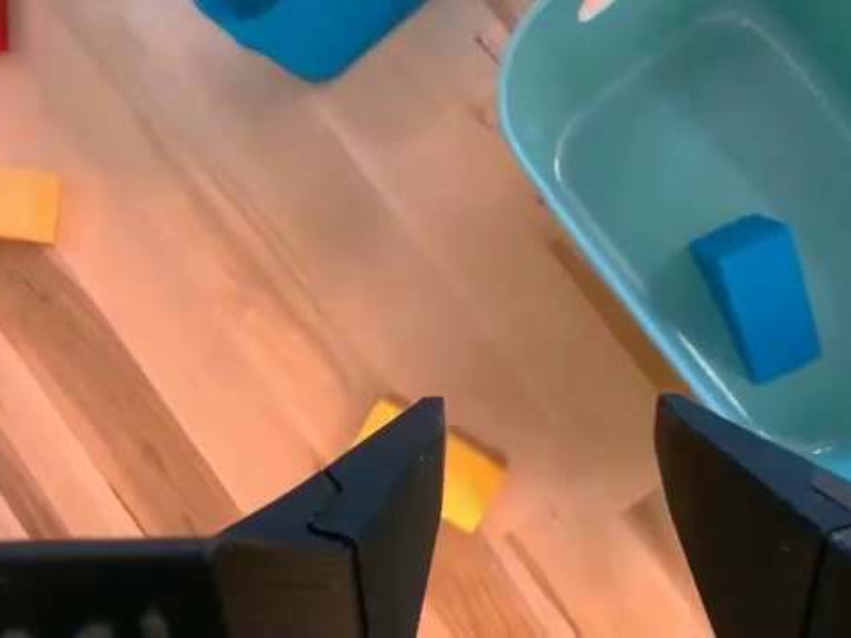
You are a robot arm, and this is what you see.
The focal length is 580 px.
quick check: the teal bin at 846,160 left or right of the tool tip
Right
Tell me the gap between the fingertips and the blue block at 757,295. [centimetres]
15.0 centimetres
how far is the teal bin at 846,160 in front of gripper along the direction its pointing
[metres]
0.154 metres
